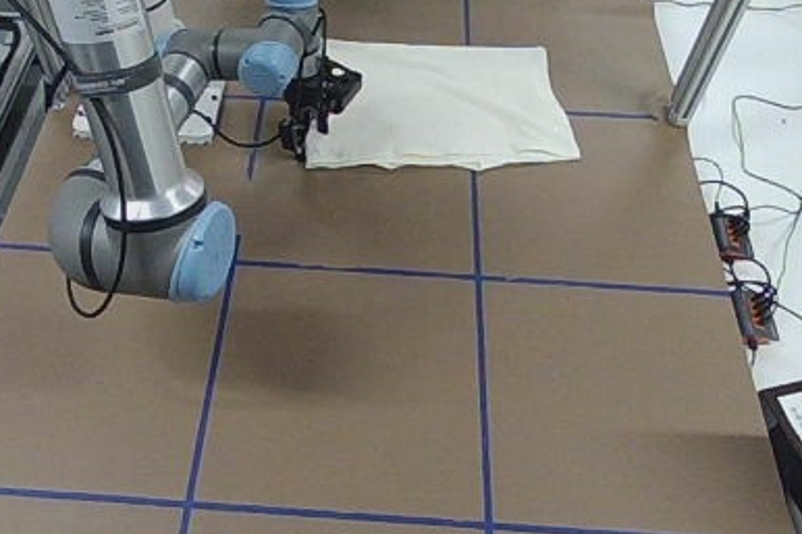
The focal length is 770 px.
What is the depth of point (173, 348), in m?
1.161
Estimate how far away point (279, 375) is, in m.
1.137
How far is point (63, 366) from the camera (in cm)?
114.5
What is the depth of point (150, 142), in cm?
77.5
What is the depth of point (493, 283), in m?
1.228
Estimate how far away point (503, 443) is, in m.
1.072
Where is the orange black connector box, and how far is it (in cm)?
(730, 229), 138.0 cm
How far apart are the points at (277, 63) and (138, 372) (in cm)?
49.2
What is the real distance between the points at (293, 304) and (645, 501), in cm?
57.4
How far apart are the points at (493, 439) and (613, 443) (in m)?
0.169
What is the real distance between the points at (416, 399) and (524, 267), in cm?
31.0
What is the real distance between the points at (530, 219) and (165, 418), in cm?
68.8
